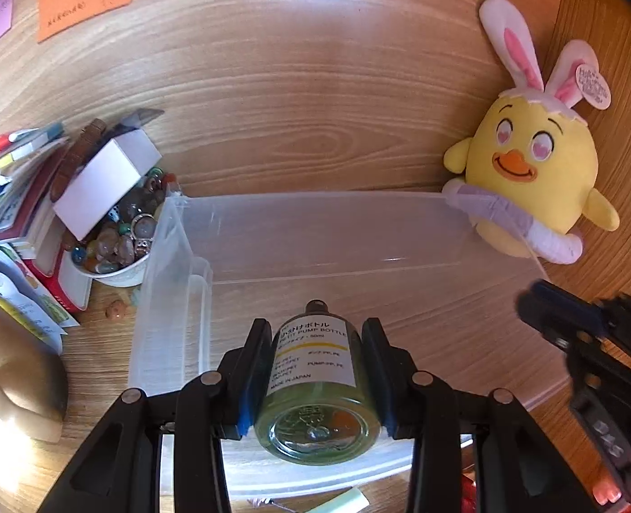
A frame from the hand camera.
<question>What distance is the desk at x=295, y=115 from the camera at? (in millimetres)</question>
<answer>218mm.</answer>
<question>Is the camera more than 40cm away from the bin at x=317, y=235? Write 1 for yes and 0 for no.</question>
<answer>0</answer>
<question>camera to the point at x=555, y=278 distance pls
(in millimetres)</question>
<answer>248mm.</answer>
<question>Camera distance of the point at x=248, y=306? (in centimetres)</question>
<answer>20.1cm.</answer>
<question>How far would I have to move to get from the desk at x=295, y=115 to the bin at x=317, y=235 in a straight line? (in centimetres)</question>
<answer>11.0cm.</answer>
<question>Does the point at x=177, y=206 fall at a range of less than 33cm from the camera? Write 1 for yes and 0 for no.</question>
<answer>1</answer>
